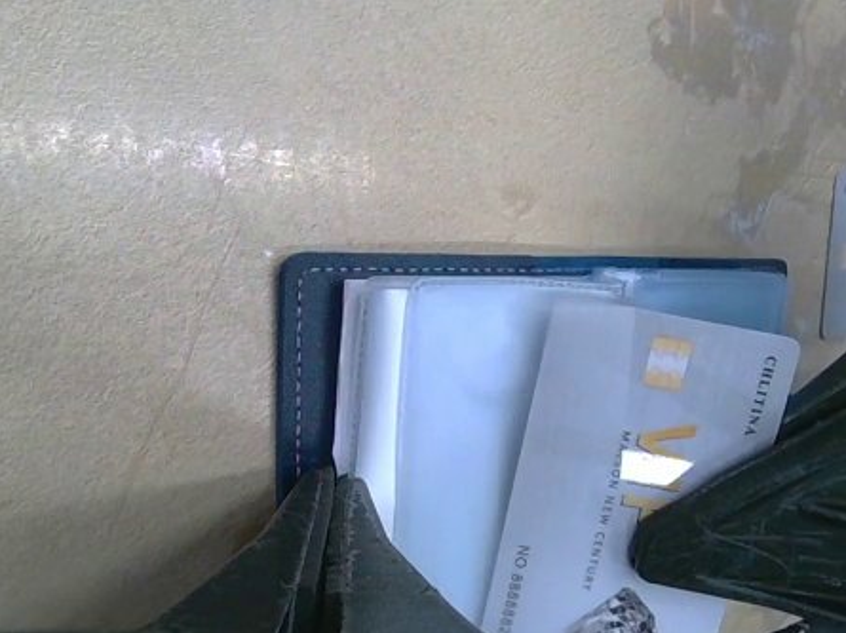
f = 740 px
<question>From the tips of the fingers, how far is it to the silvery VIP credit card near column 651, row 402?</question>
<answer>72 mm</answer>
